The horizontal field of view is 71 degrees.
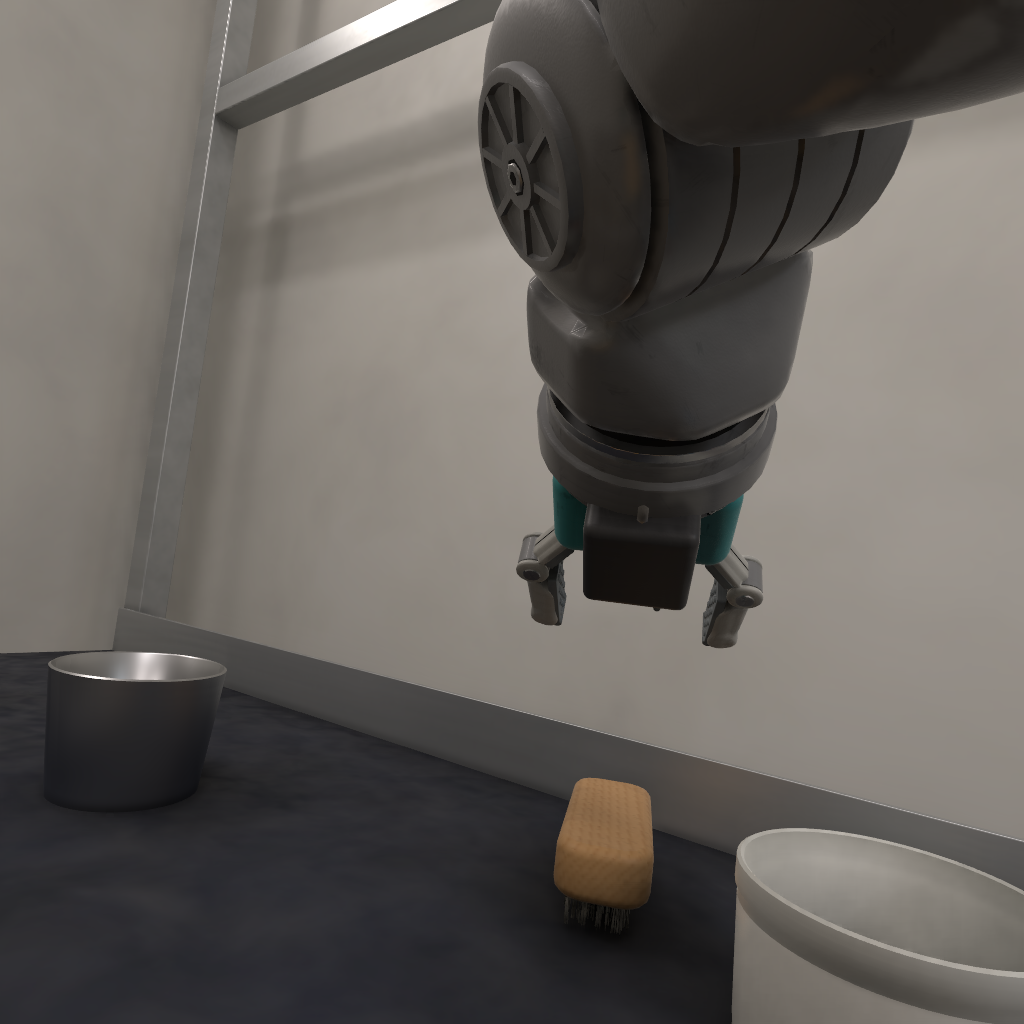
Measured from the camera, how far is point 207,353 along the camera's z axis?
87.4cm

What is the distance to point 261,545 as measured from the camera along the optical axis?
0.77 metres

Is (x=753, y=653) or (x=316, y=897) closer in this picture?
(x=316, y=897)

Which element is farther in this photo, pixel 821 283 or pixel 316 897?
pixel 821 283

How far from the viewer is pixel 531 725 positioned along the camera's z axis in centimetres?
43.5

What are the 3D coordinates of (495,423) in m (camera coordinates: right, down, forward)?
(-0.014, -0.075, 0.607)

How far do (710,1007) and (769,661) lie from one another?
0.26 meters

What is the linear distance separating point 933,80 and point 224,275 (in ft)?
3.01

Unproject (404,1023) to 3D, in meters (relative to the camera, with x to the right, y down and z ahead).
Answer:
(-0.030, 0.144, 0.202)

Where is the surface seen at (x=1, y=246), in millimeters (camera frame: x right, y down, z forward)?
(-533, -277, 746)

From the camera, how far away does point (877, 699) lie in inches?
16.53

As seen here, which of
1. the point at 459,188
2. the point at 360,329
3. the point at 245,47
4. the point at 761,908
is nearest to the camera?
the point at 761,908

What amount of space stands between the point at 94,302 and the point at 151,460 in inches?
9.28

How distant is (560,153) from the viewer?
0.411 feet

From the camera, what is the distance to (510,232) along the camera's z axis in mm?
158

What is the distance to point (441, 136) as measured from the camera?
0.69 m

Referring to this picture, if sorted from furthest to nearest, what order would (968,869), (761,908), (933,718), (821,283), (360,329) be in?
(360,329) > (821,283) > (933,718) > (968,869) > (761,908)

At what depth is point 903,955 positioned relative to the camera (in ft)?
0.55

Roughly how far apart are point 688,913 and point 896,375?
32.9cm

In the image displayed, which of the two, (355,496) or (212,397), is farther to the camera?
(212,397)

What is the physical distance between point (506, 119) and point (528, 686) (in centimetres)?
46.7

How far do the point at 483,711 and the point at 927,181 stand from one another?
16.89 inches

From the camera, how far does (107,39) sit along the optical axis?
0.82 metres
